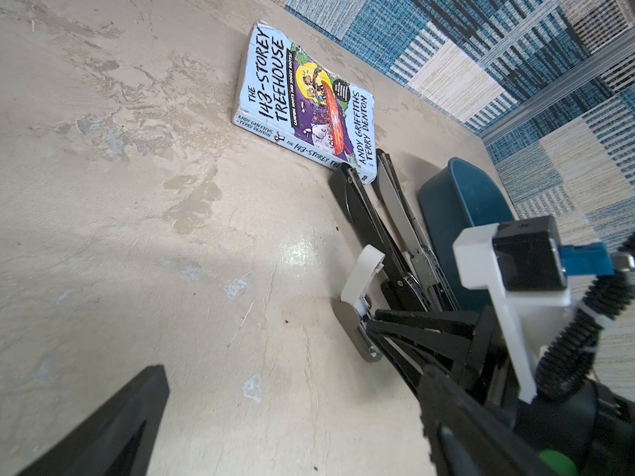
Q: Depth ordering question: pixel column 228, row 331 in front of pixel column 595, row 146 relative to the camera?
A: yes
Q: What distance separates pixel column 53, row 300 from the camera, in mm?
A: 142 millimeters
Q: Estimate how far from the lens pixel column 410, row 400 is. Answer in mm.
A: 280 millimeters
Q: Which of pixel column 388, row 333 and pixel column 465, row 44 is at the greater distance from the camera?
A: pixel column 465, row 44
Q: How far back from the lens is pixel column 27, row 442, in mm?
A: 120 millimeters
Q: Quick check: how far is pixel column 27, row 442 from pixel column 53, row 300, in mm?
A: 66 millimeters
